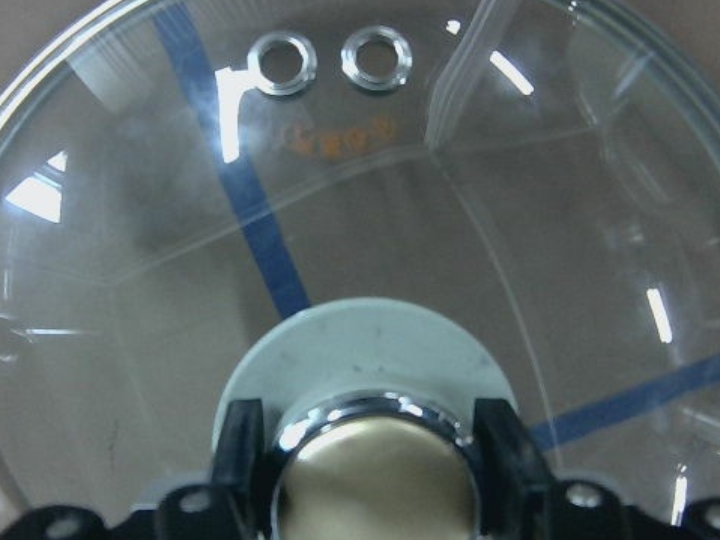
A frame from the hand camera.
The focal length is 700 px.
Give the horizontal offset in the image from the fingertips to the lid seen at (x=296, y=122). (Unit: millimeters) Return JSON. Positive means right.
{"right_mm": -19}
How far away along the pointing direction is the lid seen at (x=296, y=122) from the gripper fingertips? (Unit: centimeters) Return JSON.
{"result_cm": 5.3}
